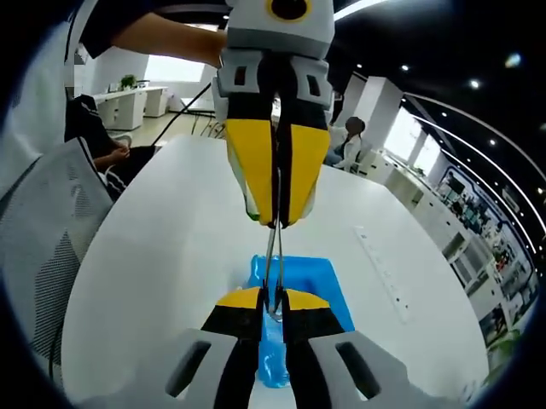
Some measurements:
(1) The surface at (230, 332) and the container at (306, 273): distance? Report lengths in mm.
Solution: 228 mm.
(2) The surface at (151, 94) and the surface at (161, 118): distance? Report lengths in mm.
Solution: 662 mm.
(3) The surface at (368, 161) and the surface at (357, 281): distance? Report lengths in mm.
Solution: 3636 mm.
(4) The surface at (409, 300) and the surface at (159, 170): distance? Report lengths in mm.
Solution: 699 mm.
(5) How far from the camera would you say the surface at (161, 118) is? Report lengths in mm.
Solution: 3132 mm.
(6) Which of the container at (306, 273) or the surface at (230, 332) is the shorter distance from the camera?
Solution: The surface at (230, 332).
(7) closer to camera: the surface at (159, 170) or the surface at (151, 94)?
Solution: The surface at (159, 170).
(8) Guess how far the surface at (368, 161) is from the lens. Report lengths in mm.
Solution: 3284 mm.
